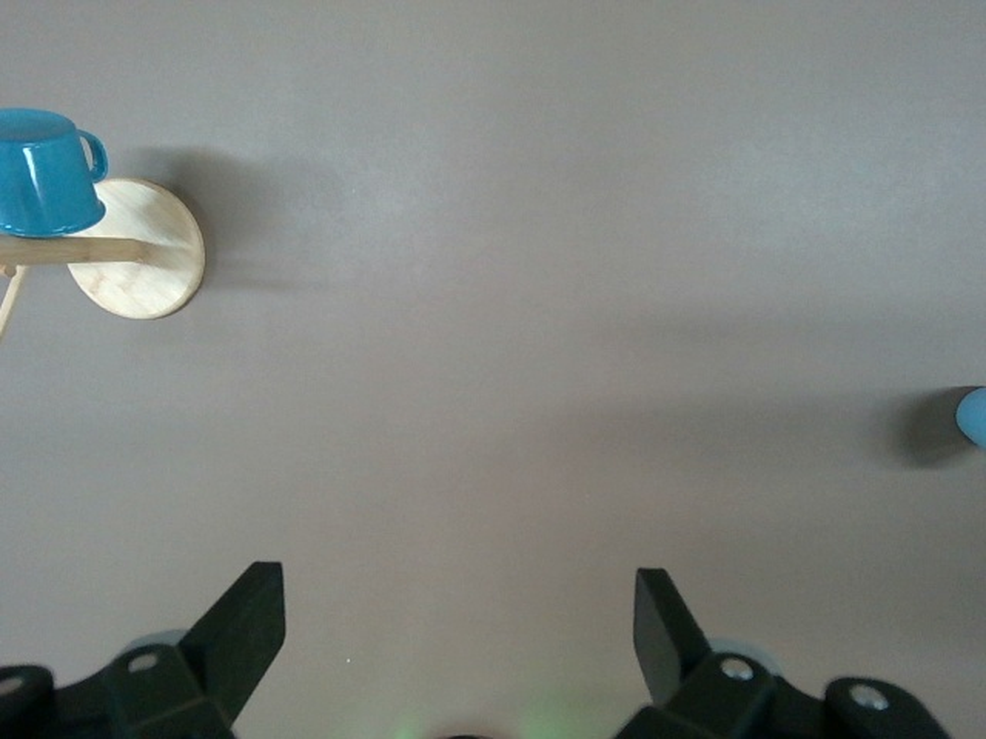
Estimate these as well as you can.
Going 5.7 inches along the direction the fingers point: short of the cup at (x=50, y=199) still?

yep

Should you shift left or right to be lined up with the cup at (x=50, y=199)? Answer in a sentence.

To grasp the cup at (x=50, y=199), the jaws have to slide left.

